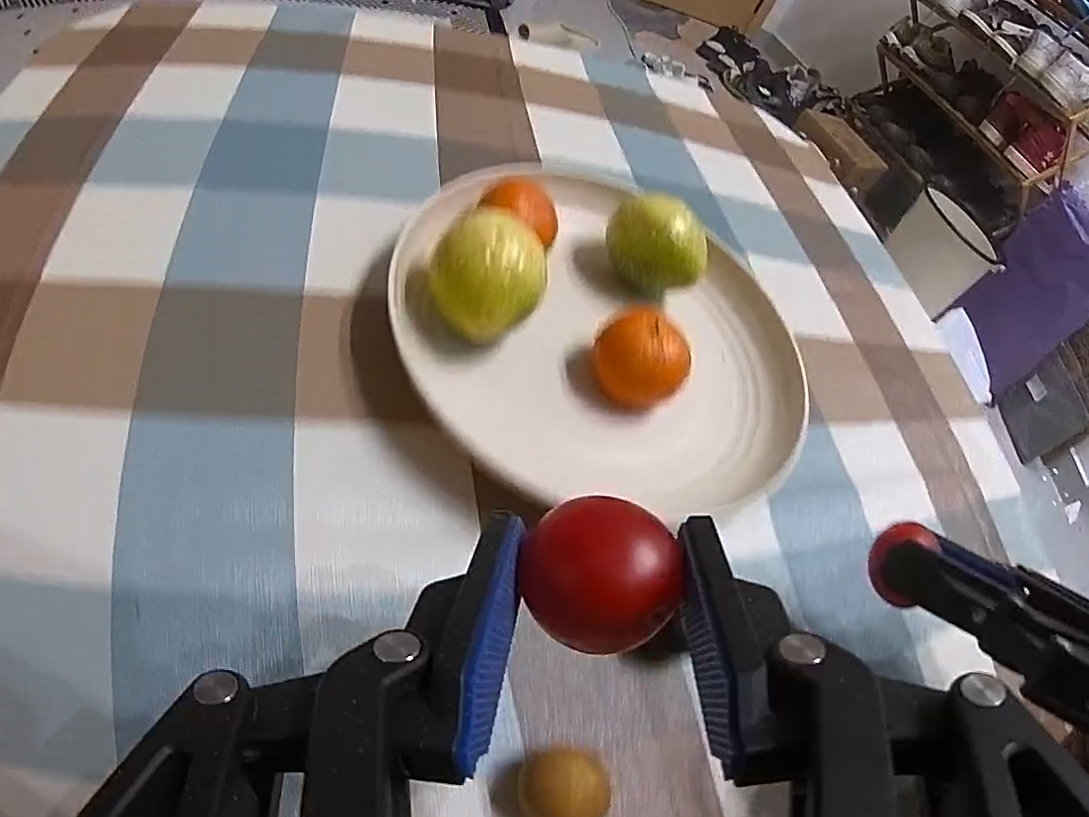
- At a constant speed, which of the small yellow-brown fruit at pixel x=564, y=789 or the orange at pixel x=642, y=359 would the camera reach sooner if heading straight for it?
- The small yellow-brown fruit.
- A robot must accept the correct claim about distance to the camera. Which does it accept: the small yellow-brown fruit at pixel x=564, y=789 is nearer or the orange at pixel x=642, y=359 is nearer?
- The small yellow-brown fruit is nearer.
